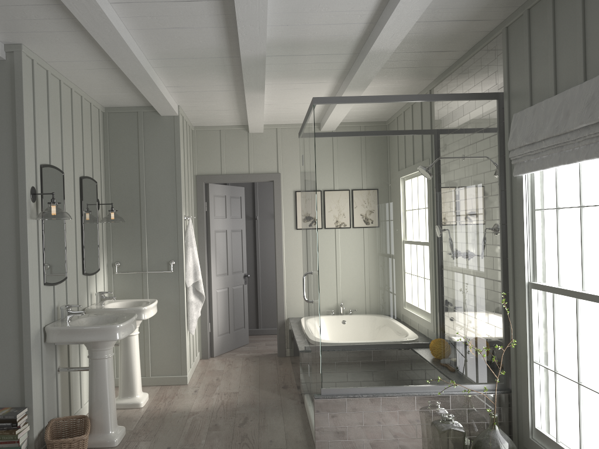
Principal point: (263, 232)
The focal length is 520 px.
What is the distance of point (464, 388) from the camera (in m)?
3.30

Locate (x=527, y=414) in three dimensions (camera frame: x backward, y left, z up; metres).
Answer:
(-3.05, -1.56, -1.07)

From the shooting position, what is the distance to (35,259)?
350cm

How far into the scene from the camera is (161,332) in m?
5.16

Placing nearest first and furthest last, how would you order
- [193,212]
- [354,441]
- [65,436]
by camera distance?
[354,441]
[65,436]
[193,212]

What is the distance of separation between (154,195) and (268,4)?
2.68m

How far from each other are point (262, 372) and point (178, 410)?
1331 mm

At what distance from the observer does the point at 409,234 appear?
10.9 feet

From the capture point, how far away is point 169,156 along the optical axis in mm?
5150

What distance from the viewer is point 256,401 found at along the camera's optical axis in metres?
4.60

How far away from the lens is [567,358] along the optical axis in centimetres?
269

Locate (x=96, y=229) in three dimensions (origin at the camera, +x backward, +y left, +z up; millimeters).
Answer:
(-4778, 1539, 29)

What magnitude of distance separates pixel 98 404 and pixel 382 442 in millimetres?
2000

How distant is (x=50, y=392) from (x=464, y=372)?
9.32 feet

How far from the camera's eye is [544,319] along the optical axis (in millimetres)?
2890

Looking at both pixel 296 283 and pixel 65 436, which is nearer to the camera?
pixel 65 436

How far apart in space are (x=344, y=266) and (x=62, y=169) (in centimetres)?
232

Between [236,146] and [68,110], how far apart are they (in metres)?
2.35

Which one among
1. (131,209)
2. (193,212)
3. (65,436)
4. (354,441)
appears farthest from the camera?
(193,212)

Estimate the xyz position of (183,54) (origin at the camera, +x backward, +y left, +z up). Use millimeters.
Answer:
(-3663, 561, 1261)

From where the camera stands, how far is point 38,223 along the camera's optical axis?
3.54 metres

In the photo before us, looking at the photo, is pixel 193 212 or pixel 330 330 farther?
pixel 193 212

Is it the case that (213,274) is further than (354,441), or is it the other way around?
(213,274)
